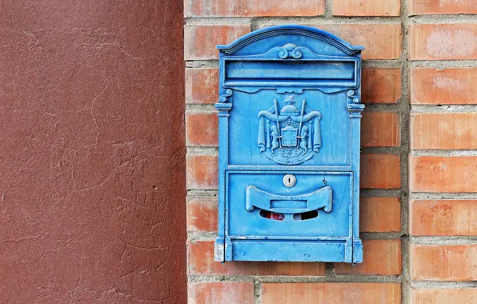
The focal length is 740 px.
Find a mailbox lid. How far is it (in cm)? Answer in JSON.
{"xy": [288, 205], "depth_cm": 128.0}
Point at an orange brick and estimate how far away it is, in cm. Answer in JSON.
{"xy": [243, 268], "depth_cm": 135.8}
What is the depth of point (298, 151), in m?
1.278
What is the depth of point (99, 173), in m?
1.441
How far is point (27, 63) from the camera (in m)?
1.437
